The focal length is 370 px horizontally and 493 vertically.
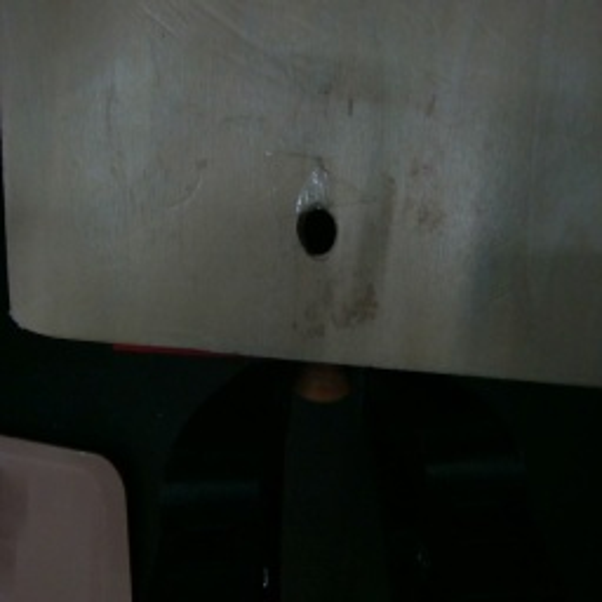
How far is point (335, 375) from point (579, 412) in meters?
0.15

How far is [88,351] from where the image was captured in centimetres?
19.9

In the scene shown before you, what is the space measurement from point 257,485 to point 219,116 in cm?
5.8

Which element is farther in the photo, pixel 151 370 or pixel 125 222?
pixel 151 370

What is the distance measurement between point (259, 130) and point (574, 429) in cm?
20.6

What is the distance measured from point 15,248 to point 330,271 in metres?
0.07

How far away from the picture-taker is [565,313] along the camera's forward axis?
3.14 inches

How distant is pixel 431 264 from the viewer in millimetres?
80

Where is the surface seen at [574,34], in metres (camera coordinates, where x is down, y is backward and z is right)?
(-0.040, -0.074, 0.055)

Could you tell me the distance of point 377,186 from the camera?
79 millimetres

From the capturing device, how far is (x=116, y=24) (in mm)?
80

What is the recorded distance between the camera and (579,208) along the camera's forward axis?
7.7cm

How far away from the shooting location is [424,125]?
0.255 feet

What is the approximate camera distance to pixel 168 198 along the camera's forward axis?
3.26 inches

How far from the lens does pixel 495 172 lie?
0.255 feet

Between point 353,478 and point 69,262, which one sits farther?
point 353,478

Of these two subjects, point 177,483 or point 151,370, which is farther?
point 151,370

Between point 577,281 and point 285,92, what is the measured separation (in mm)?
70

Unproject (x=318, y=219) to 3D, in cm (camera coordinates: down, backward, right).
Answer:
(-1.3, -8.3, 0.4)

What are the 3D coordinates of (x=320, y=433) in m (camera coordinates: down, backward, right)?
(0.054, -0.199, 0.010)

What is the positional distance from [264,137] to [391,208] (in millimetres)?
30
